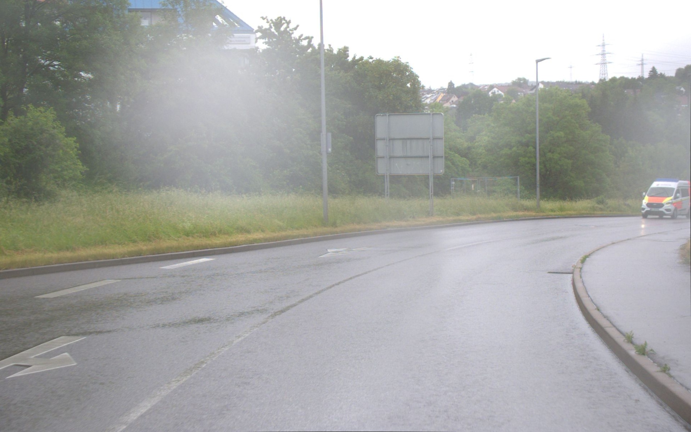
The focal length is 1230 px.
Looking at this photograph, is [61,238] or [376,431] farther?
[61,238]

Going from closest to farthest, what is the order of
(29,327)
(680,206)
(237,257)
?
(29,327)
(237,257)
(680,206)

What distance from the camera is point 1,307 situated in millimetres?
15203

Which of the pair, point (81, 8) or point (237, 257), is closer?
point (237, 257)

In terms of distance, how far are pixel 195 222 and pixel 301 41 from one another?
147 ft

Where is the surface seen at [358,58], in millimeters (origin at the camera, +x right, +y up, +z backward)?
(981, 9633, -78024)

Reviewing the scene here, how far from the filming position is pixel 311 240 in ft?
107

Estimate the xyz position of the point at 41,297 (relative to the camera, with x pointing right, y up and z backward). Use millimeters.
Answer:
(-4006, -1129, -16404)

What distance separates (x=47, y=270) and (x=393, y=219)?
25.2m

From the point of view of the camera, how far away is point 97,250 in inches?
925

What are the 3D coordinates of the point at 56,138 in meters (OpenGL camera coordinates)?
(-8.52, 2.16, -36.62)

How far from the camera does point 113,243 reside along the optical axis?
24689 mm

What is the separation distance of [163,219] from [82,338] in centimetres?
1670

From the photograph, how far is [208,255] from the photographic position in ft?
85.2

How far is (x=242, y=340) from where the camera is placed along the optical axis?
12424 millimetres

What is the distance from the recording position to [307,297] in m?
17.2

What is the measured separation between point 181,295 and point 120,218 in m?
9.91

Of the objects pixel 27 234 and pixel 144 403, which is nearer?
pixel 144 403

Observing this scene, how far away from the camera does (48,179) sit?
37.4 meters

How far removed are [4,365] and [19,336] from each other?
6.60 ft

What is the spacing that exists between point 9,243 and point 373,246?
488 inches

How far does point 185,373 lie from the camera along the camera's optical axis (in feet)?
34.1

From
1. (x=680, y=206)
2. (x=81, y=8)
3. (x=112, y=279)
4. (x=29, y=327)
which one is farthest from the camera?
(x=680, y=206)
